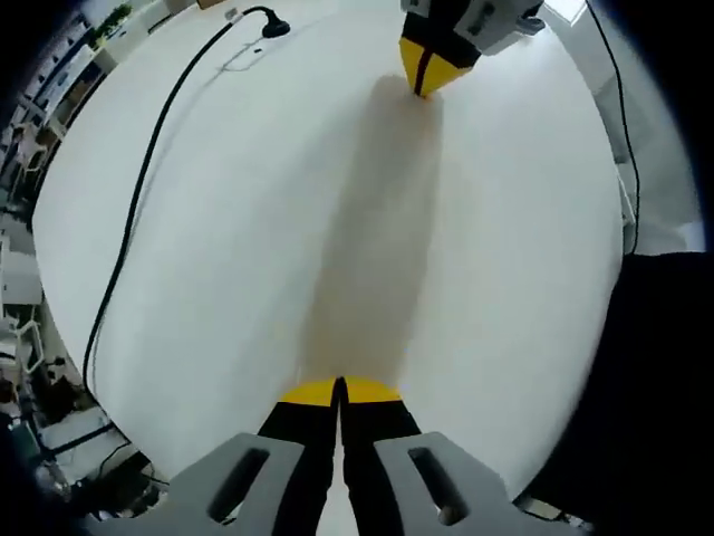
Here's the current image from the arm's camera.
Q: How far does the point at column 319, row 248 lie from the point of view of this shot, in millimeters?
A: 154
Q: What's the straight distance from the point at column 441, row 250 over to the point at column 319, row 248, in millimeters?
A: 83
Q: Give an estimate of the distance between the point at column 248, row 144 and the point at column 185, row 207. Give it in millimeters.
A: 72
Q: Now find how far the point at column 434, row 115 is from the point at column 498, row 343. Give it in millimeters.
A: 197
Q: Give me the range from the camera to the point at column 434, row 115. Give it in millimeters.
A: 166
Q: What depth would a depth sensor at the camera report for the point at column 484, row 104, in millimeters?
A: 170
